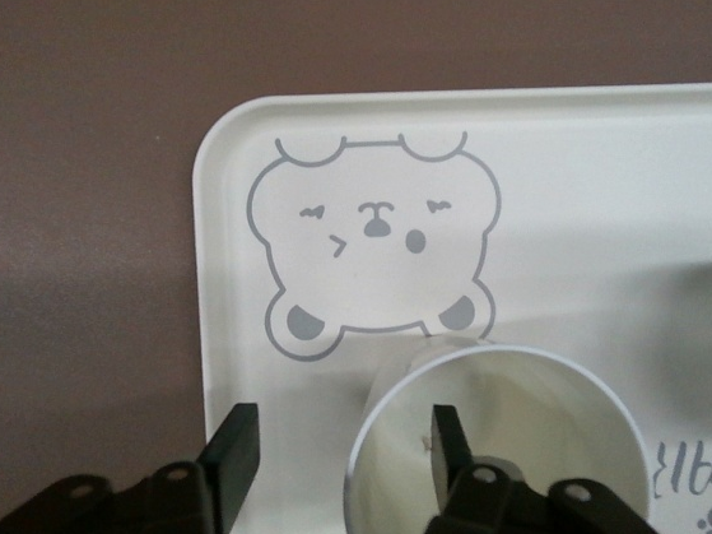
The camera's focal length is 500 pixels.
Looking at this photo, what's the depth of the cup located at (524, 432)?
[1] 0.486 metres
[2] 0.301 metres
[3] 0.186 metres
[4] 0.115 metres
[3]
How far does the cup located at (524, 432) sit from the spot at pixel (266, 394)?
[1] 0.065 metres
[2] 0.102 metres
[2]
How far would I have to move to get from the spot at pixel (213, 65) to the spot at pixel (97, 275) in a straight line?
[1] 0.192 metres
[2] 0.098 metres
[2]
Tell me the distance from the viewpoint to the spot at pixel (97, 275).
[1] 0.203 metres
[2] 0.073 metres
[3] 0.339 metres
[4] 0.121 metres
[1]
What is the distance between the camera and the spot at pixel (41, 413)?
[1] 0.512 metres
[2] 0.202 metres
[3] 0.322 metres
[2]
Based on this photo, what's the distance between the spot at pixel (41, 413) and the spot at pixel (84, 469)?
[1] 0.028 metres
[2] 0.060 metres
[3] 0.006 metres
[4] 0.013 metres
[1]
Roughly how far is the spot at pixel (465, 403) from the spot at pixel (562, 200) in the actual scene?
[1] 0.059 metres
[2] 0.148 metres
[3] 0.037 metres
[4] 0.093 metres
[4]
